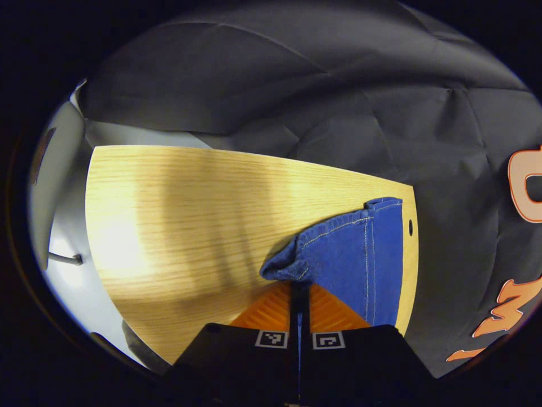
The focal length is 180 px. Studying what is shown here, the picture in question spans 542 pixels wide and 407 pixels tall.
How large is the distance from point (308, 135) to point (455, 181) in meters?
0.61

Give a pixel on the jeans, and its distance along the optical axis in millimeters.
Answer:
[354, 257], 200 millimeters

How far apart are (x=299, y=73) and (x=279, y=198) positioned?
453 mm

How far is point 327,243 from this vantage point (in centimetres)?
17.3

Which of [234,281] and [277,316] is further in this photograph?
[234,281]

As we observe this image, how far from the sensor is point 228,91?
17.81 inches

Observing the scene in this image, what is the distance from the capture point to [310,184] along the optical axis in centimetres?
18.8

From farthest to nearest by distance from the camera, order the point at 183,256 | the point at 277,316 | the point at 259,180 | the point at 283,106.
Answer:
the point at 283,106, the point at 259,180, the point at 183,256, the point at 277,316

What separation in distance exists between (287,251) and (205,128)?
77.7 centimetres

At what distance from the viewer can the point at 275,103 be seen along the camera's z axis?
20.69 inches

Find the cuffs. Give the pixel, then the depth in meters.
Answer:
(285,265), 0.143 meters

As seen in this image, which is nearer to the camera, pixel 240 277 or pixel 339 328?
pixel 339 328

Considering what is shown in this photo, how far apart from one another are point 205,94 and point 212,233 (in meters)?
0.57

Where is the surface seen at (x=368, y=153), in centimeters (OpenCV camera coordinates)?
(36.8, -22.6, 59.9)

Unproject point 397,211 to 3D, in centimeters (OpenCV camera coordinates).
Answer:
(26.3, 1.8, 30.9)

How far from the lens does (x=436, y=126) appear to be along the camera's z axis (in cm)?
36.2

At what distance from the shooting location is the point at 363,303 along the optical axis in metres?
0.20

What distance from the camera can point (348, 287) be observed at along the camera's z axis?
184 millimetres

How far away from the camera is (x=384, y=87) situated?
36.7 centimetres
